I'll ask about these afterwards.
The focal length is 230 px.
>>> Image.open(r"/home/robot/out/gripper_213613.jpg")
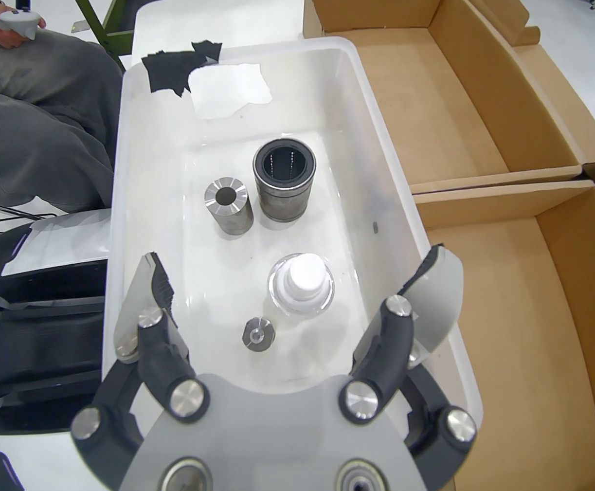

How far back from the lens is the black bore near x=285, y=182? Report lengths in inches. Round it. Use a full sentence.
The depth at the black bore near x=285, y=182 is 7 inches.
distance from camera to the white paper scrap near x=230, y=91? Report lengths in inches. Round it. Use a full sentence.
Seen from the camera, the white paper scrap near x=230, y=91 lies at a depth of 8 inches.
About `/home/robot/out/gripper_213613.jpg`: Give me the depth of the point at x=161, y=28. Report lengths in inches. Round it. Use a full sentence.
From where the picture was taken, the point at x=161, y=28 is about 13 inches away.
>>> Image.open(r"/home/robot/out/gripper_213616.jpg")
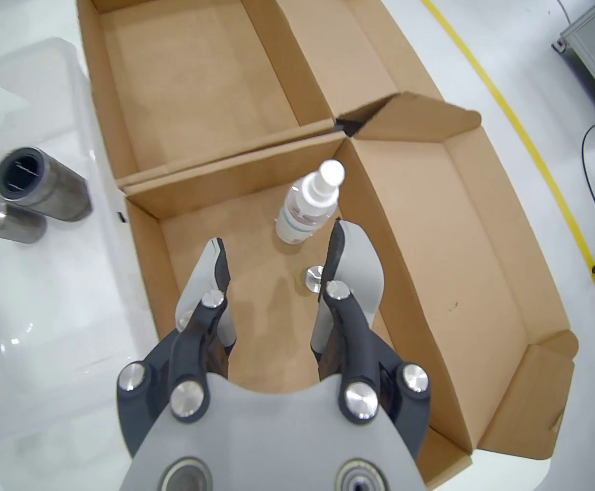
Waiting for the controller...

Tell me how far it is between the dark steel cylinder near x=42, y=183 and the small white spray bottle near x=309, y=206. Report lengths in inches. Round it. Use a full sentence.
The actual distance between the dark steel cylinder near x=42, y=183 and the small white spray bottle near x=309, y=206 is close to 9 inches.
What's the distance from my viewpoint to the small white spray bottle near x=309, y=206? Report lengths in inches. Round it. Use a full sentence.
The small white spray bottle near x=309, y=206 is at a depth of 6 inches.
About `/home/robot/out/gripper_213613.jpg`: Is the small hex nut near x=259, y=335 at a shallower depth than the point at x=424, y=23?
yep
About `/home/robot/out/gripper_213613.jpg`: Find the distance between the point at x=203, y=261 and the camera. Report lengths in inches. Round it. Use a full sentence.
The distance from the camera to the point at x=203, y=261 is 9 inches.
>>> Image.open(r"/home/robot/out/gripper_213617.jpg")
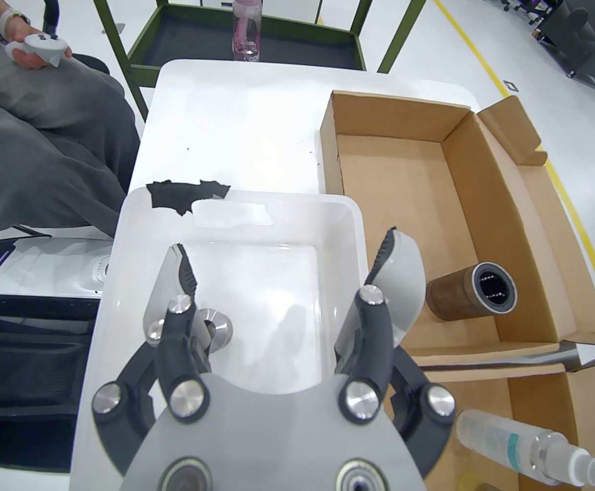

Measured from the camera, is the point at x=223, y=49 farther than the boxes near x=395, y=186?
yep
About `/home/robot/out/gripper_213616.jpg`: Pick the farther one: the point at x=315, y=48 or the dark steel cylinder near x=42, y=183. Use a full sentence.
Between the point at x=315, y=48 and the dark steel cylinder near x=42, y=183, the more distant from the lens is the point at x=315, y=48.
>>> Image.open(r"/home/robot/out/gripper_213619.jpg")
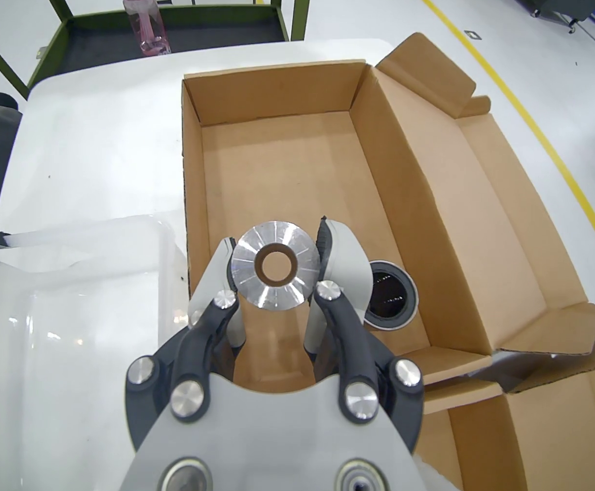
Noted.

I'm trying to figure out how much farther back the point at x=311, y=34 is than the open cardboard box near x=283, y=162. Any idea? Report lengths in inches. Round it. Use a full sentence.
The additional distance from the camera to the point at x=311, y=34, beyond the open cardboard box near x=283, y=162, is 42 inches.
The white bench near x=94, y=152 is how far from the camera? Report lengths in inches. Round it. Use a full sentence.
The depth of the white bench near x=94, y=152 is 11 inches.
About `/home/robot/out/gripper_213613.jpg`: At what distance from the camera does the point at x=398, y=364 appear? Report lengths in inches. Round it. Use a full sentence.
The depth at the point at x=398, y=364 is 3 inches.
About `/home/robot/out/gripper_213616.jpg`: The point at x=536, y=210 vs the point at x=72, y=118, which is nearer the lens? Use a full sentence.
Comparing the point at x=536, y=210 with the point at x=72, y=118, the nearer to the camera is the point at x=72, y=118.
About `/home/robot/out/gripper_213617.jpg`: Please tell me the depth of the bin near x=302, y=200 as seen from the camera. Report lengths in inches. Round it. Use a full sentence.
In camera coordinates, the bin near x=302, y=200 has a depth of 8 inches.
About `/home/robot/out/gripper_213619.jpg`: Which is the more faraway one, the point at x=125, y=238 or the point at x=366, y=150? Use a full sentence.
Between the point at x=125, y=238 and the point at x=366, y=150, the greater distance from the camera belongs to the point at x=366, y=150.
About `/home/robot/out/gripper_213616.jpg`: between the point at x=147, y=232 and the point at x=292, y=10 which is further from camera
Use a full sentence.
Seen from the camera, of the point at x=147, y=232 and the point at x=292, y=10 the further one is the point at x=292, y=10.
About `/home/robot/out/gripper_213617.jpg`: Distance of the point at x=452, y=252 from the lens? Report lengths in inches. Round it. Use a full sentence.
The point at x=452, y=252 appears at a camera distance of 12 inches.
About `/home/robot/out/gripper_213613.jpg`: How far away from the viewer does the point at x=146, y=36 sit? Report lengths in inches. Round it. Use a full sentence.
The distance from the camera to the point at x=146, y=36 is 13 inches.
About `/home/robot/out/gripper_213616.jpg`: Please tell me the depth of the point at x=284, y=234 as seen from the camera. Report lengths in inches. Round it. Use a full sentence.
The distance from the camera to the point at x=284, y=234 is 9 inches.
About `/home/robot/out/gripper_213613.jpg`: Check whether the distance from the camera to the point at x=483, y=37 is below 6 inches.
nope
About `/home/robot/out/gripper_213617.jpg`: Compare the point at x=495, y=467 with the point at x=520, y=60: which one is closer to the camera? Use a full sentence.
Of the point at x=495, y=467 and the point at x=520, y=60, nearest the camera position is the point at x=495, y=467.
